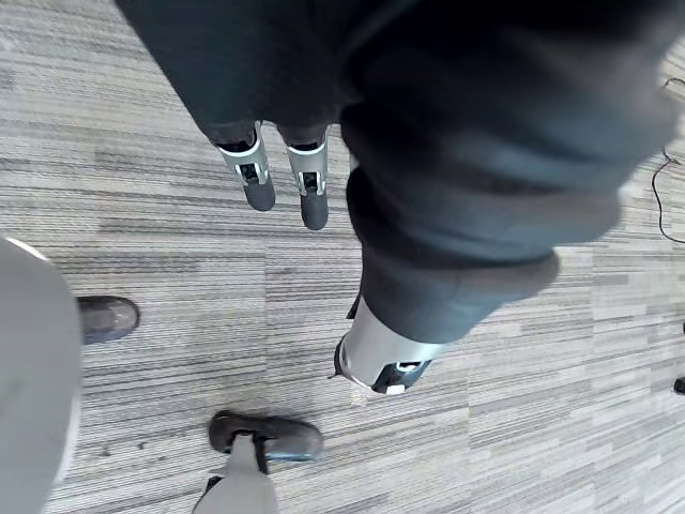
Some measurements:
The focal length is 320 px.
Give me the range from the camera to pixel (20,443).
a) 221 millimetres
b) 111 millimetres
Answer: b)
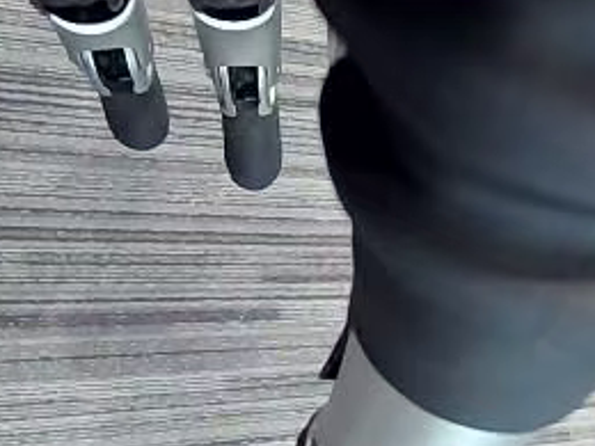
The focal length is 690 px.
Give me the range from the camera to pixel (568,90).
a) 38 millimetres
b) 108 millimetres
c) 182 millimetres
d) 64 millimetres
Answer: d)
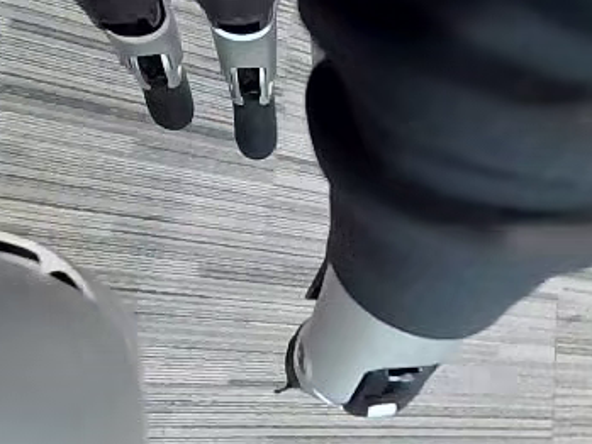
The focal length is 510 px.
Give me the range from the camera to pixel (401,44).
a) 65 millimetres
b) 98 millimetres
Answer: a)
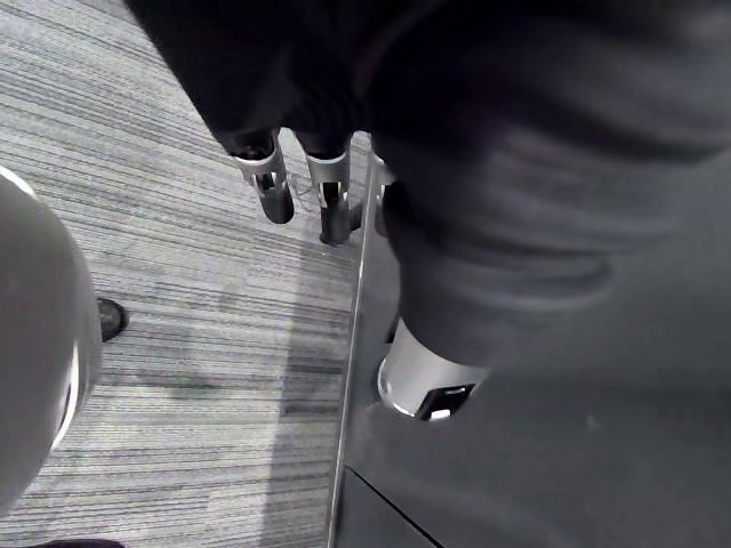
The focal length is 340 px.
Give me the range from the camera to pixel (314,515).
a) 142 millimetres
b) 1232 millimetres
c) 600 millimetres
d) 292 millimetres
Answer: c)
